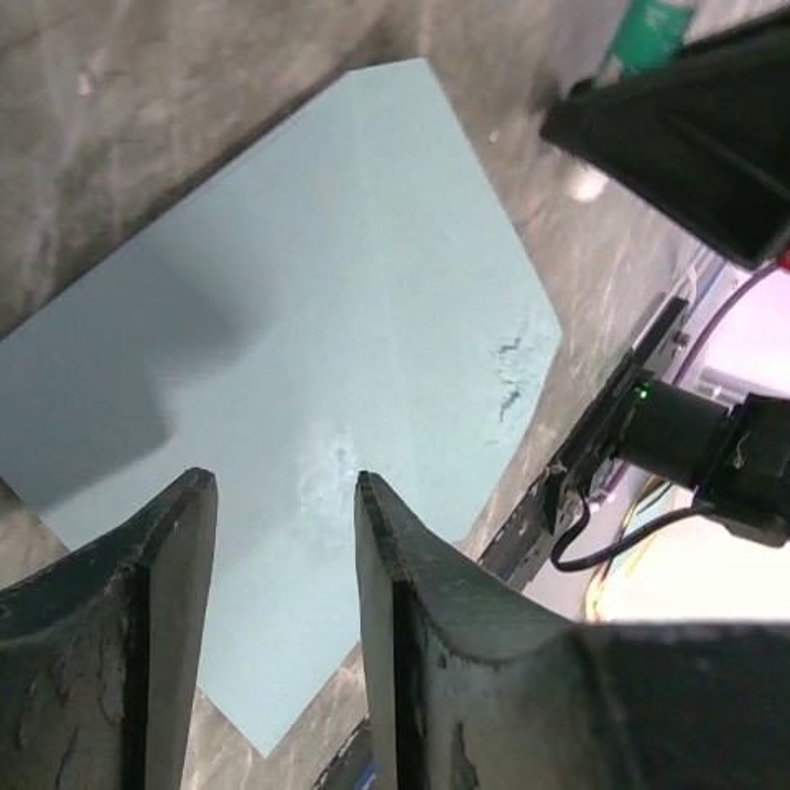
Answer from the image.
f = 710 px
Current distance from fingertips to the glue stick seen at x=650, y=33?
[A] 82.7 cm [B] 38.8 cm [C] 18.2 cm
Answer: C
